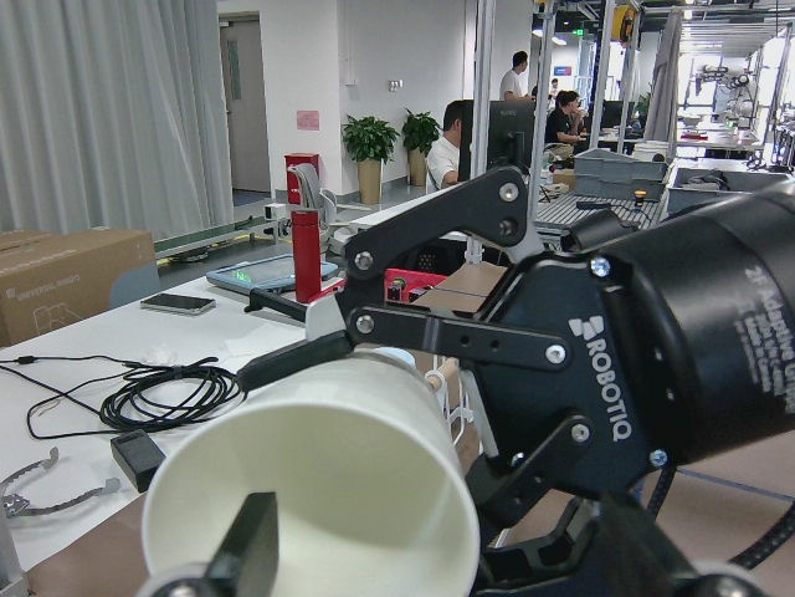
Does reaching the white cup at column 349, row 442 mean moving the hand left or right?
left
Estimate how much forward motion is left before the fingertips come level with the white cup at column 349, row 442. I need it in millimeters. Just the number.
7
